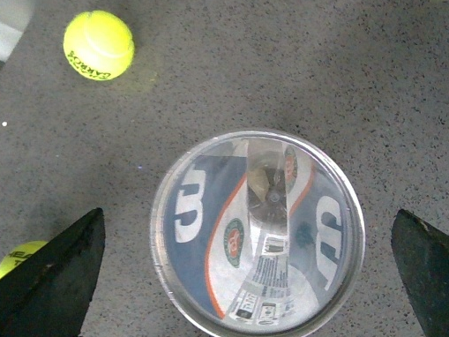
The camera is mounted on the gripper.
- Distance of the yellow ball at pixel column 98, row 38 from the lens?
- 337 mm.
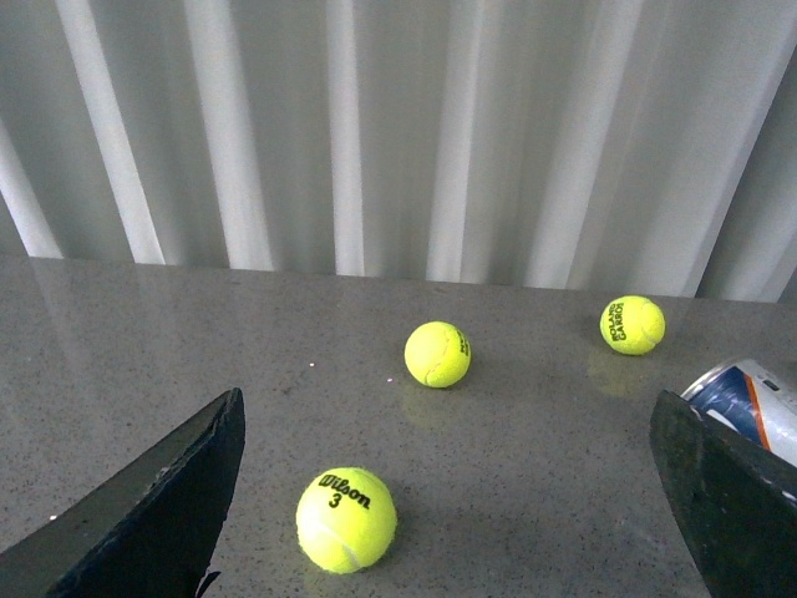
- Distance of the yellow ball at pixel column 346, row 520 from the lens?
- 322 mm.
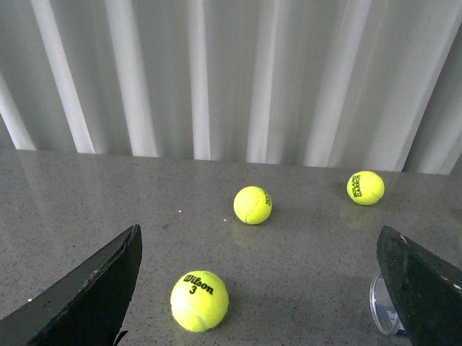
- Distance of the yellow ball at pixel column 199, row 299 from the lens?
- 324 mm.
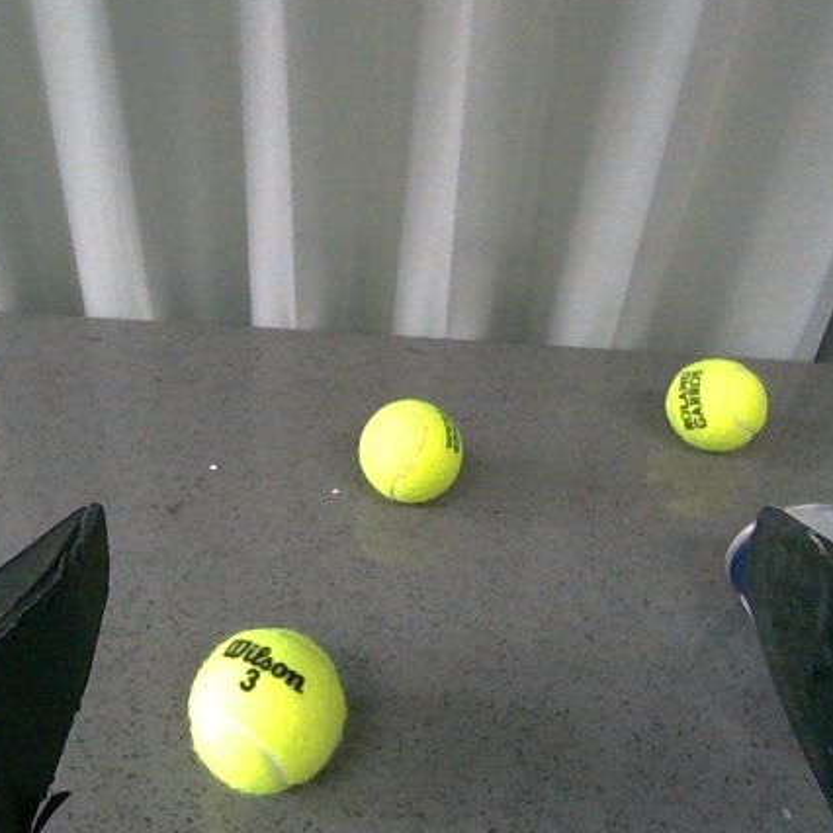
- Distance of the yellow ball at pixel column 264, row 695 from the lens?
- 326 mm.
